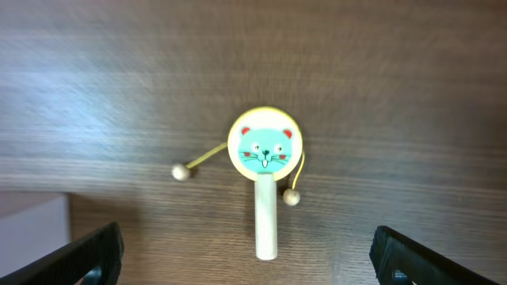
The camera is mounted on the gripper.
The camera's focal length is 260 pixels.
Distance from the claw tips to the cat-face rattle drum is estimated at 0.088 meters.
